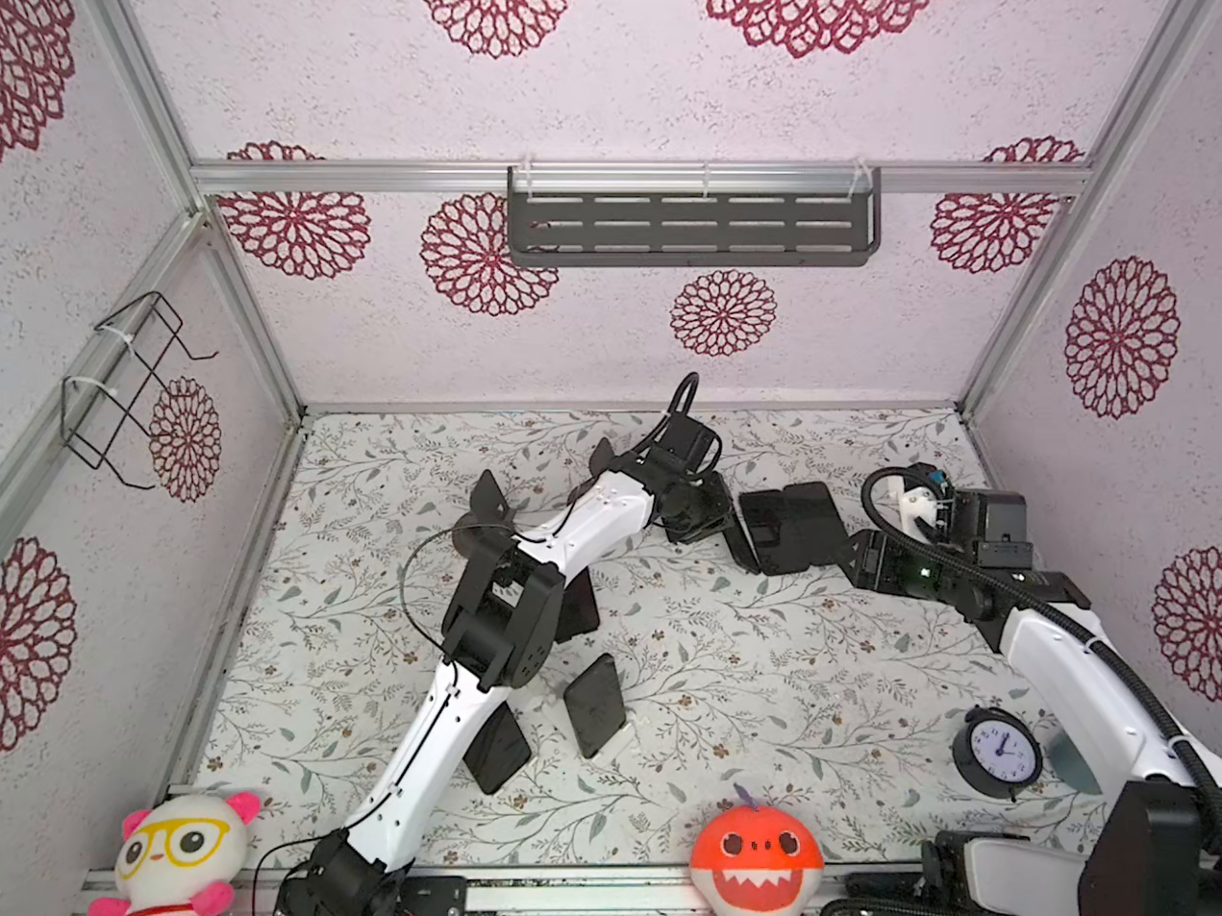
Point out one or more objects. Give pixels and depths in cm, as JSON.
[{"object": "phone on back-left stand", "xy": [802, 516], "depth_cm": 111.8}, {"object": "pink striped plush toy", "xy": [176, 862], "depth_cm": 72.2}, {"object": "red shark plush toy", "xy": [758, 873], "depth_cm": 70.4}, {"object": "front-right phone on white stand", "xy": [596, 708], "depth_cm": 92.4}, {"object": "black alarm clock", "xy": [992, 750], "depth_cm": 84.0}]
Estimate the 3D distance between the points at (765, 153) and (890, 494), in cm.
48.3
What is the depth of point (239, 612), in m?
1.013
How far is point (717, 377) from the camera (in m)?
1.256
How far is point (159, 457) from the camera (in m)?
0.914
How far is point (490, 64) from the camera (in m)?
0.855
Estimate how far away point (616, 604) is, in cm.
99.7
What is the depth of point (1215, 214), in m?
0.792
